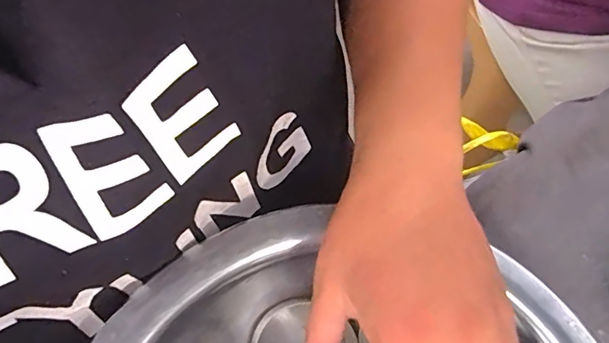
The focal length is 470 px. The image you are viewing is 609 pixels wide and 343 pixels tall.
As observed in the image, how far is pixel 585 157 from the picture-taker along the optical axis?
1.218ft

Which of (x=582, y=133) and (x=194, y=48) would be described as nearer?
(x=194, y=48)

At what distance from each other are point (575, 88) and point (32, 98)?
0.59m

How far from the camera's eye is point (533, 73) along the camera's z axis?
60.8 cm

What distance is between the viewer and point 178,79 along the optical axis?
205 millimetres

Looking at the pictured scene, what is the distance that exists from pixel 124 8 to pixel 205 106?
0.05 m

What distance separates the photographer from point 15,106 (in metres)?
0.20

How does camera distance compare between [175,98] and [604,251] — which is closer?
[175,98]

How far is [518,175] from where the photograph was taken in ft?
1.21

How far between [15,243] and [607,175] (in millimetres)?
394

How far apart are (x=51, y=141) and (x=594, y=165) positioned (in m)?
0.37

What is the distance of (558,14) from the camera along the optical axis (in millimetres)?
573

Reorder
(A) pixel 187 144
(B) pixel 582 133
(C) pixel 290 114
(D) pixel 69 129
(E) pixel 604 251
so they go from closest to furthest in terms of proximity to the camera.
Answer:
(D) pixel 69 129, (A) pixel 187 144, (C) pixel 290 114, (E) pixel 604 251, (B) pixel 582 133

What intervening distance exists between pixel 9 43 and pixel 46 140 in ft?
0.13

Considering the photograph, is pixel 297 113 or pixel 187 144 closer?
pixel 187 144

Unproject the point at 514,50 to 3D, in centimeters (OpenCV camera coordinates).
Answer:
(28.4, -16.3, 62.7)

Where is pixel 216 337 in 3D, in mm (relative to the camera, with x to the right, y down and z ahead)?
(-54, 102, 297)

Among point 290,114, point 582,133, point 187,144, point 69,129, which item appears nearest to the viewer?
point 69,129

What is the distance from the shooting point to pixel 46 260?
0.22 metres

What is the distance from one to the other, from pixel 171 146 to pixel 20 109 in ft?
0.19

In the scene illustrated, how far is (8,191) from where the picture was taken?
0.20 m

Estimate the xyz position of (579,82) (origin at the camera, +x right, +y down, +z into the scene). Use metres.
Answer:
(0.344, -0.111, 0.575)

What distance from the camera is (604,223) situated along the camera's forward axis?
340 mm
